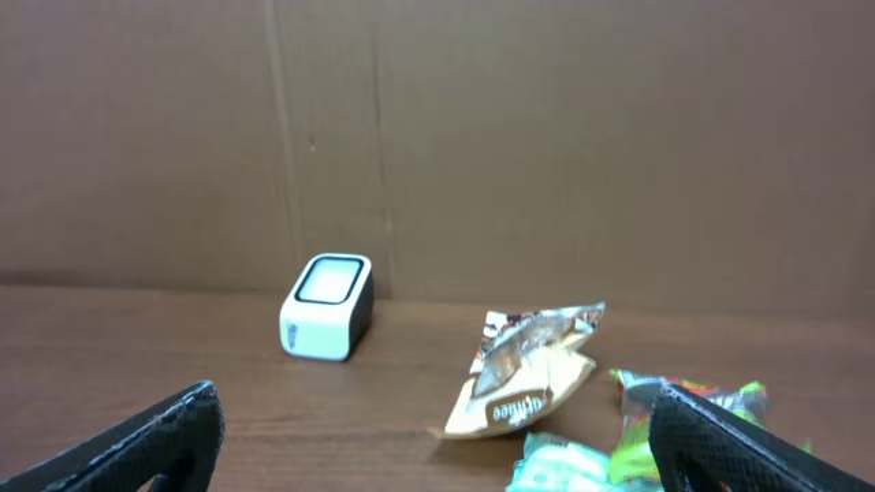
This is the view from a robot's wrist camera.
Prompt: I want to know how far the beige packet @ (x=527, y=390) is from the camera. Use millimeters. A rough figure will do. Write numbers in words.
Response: Three hundred ninety-two millimetres

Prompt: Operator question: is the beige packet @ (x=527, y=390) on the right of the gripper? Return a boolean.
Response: True

